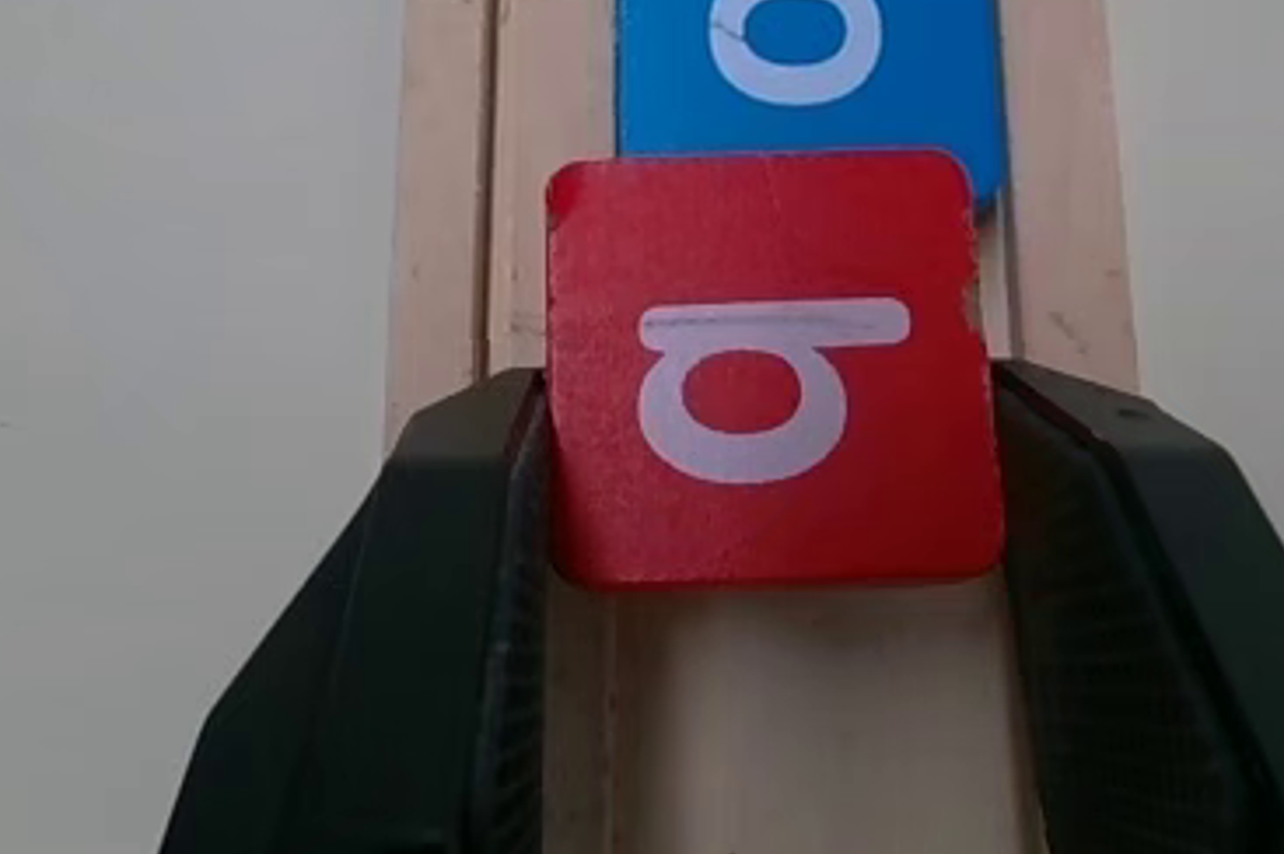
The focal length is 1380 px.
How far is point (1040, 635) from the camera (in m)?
0.087
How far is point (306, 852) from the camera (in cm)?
6.0
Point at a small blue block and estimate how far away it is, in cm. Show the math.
Pixel: (802, 1)
Endpoints: (621, 29), (995, 29)
Size in pixels = 995 - 621 = 374 px
Physical size ~ 3.1 cm
Distance from the camera = focal length * physical size / size in pixels = 1380 * 3.1 / 374 = 11.4 cm
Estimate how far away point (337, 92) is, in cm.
13.1
